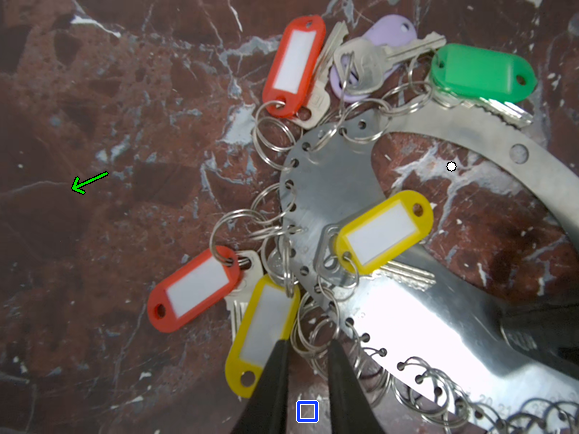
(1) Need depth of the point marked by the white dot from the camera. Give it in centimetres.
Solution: Approximately 11.0 centimeters
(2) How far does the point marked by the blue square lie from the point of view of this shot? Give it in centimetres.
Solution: Approximately 11.3 centimeters
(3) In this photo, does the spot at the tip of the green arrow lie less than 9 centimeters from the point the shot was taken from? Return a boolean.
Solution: False
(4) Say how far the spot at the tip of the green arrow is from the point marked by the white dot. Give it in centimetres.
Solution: Approximately 18.6 centimeters
